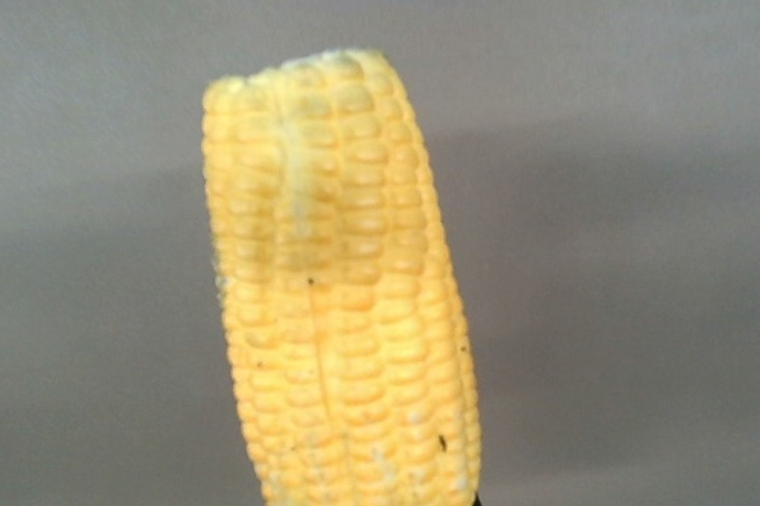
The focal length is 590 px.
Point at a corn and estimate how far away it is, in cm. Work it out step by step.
Location: (344, 320)
Edge pixels: (232, 370), (467, 331)
Size in the image = √((467 - 232)² + (370 - 331)²) = 238 px
Actual size ≈ 4.3 cm
Depth = focal length · actual size / size in the image = 590 · 4.3 / 238 = 10.7 cm
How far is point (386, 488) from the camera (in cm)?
10.7
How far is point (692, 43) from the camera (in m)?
0.237
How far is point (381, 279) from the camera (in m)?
0.101
